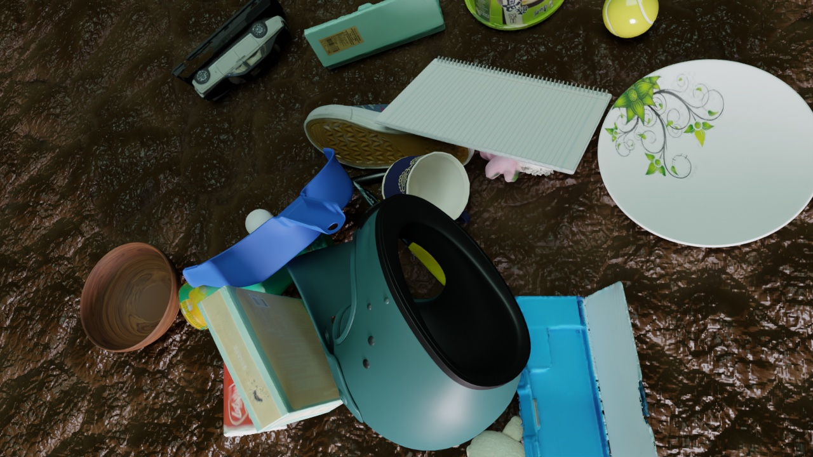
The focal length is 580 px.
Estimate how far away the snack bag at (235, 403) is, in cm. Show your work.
Edge pixels: (223, 365), (287, 427)
Actual span ≈ 11.2 cm
Span in the image = √((287 − 223)² + (427 − 365)²) = 89 px
Depth = focal length × actual span / span in the image = 580 × 11.2 / 89 = 73.0 cm
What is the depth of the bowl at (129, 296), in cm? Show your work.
Edge pixels: (129, 243), (128, 351)
Actual span ≈ 14.9 cm
Span in the image = √((129 − 128)² + (351 − 243)²) = 108 px
Depth = focal length × actual span / span in the image = 580 × 14.9 / 108 = 80.0 cm
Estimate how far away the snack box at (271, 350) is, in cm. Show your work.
Edge pixels: (227, 286), (291, 423)
Actual span ≈ 16.7 cm
Span in the image = √((291 − 227)² + (423 − 286)²) = 151 px
Depth = focal length × actual span / span in the image = 580 × 16.7 / 151 = 64.1 cm
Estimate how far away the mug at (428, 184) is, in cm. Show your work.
Edge pixels: (386, 172), (469, 197)
Actual span ≈ 10.8 cm
Span in the image = √((469 − 386)² + (197 − 172)²) = 87 px
Depth = focal length × actual span / span in the image = 580 × 10.8 / 87 = 72.0 cm
